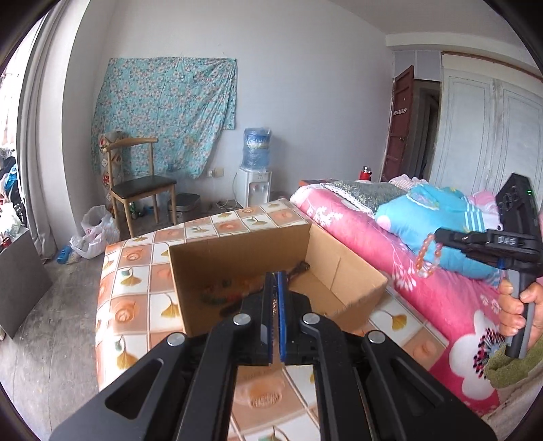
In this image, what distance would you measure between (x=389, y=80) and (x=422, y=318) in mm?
3198

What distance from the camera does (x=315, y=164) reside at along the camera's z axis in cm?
223.1

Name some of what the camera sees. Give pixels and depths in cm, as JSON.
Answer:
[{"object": "cardboard box", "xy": [343, 271], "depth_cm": 38.2}, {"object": "tiled desk", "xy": [136, 271], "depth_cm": 40.2}]

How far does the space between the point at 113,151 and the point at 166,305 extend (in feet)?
5.062

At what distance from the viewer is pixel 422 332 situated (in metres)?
0.299

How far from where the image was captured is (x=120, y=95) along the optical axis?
1138 millimetres

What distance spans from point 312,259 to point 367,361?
409 mm

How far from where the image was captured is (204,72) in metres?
1.361

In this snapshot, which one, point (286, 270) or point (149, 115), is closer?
point (286, 270)

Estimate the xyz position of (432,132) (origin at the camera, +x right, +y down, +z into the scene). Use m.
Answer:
(2.944, -1.777, 2.704)

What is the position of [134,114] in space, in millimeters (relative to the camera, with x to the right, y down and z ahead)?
(-1156, -962, 1281)

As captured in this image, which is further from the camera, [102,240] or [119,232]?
[119,232]

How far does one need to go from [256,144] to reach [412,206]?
1.463 metres

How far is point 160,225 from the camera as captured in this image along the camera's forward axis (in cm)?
151.6

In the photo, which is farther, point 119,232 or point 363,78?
point 363,78

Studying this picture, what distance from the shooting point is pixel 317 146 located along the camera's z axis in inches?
84.69

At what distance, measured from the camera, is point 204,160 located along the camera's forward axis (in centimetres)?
172.5

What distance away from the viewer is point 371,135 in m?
2.382
